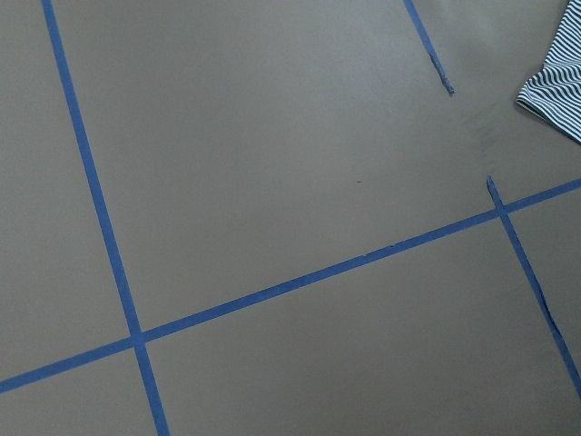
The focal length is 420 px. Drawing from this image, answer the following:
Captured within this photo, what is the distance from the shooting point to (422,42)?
0.504 meters

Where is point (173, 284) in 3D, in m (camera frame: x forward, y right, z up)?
(0.407, -0.113, -0.062)

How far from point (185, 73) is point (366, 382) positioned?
0.370m

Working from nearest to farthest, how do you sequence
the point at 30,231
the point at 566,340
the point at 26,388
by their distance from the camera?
the point at 26,388 → the point at 30,231 → the point at 566,340

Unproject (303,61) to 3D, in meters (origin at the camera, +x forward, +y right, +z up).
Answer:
(0.477, 0.014, 0.180)

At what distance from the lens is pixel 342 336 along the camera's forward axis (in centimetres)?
41.7

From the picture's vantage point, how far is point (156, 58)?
0.455 m

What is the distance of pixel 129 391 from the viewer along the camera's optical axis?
382 mm

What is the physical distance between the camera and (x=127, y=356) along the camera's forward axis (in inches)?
15.28

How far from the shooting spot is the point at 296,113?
1.516 feet

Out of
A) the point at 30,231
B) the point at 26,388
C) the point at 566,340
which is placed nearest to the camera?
the point at 26,388

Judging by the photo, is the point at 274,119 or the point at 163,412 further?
the point at 274,119

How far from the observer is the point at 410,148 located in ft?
1.545

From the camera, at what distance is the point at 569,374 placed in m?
0.437

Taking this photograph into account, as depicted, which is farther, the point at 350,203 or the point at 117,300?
the point at 350,203

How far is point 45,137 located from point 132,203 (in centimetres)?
11.0

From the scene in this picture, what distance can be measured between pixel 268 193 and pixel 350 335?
166mm

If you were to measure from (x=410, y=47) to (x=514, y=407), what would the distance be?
1.340 ft

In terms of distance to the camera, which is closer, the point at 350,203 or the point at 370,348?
the point at 370,348

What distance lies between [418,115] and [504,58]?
0.144m

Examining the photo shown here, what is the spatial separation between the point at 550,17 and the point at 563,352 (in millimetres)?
414

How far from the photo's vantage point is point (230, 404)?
1.281 feet

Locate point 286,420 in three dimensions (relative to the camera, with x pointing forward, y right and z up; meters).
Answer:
(0.394, -0.004, -0.186)
